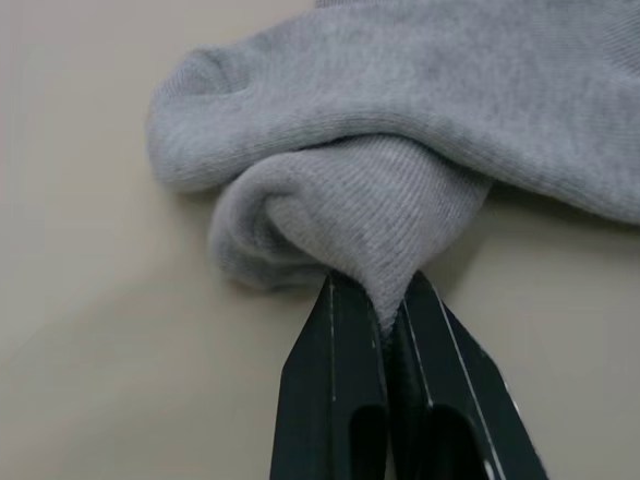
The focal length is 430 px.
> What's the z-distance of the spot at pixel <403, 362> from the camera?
2.5 inches
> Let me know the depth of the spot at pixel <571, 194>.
3.4 inches
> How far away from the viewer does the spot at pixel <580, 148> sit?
3.6 inches
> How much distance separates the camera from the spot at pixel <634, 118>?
3.7 inches
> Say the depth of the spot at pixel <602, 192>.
3.4 inches
